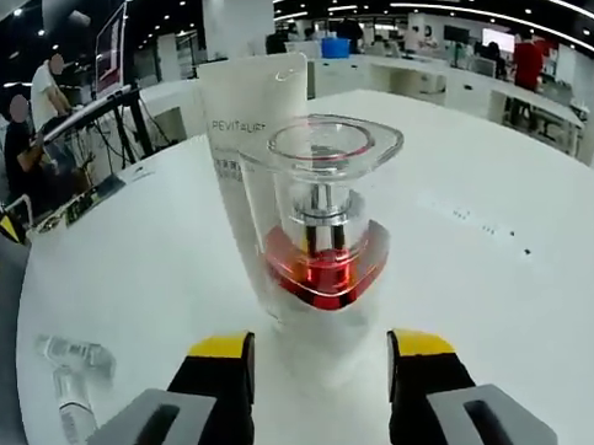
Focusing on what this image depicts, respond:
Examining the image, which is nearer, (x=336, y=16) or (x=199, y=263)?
(x=199, y=263)

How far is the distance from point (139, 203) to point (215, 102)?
14.84 inches

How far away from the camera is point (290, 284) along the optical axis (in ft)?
0.261

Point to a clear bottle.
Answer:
(73, 387)

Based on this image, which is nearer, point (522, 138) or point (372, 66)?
point (522, 138)

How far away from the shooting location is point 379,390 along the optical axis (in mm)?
149

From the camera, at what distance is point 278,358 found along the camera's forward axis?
18.0cm

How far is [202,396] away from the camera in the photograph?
0.197 ft

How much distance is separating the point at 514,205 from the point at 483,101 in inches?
72.66

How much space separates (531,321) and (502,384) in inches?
2.98

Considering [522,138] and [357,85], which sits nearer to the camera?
[522,138]

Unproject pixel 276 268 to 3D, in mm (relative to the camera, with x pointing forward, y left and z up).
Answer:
(82, 7, -15)

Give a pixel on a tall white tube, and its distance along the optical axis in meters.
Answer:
[246, 133], 0.094 meters

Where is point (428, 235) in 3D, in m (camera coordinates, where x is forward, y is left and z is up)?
(0.264, -0.146, -0.015)

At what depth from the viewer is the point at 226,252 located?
0.914 ft

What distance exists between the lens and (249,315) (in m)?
0.214

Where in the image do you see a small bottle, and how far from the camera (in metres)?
(320, 231), 0.072 metres

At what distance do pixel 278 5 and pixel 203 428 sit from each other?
6.220 metres

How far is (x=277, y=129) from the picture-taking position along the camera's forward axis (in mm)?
85

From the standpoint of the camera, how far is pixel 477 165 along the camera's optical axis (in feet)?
1.254

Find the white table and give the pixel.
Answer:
(539, 299)
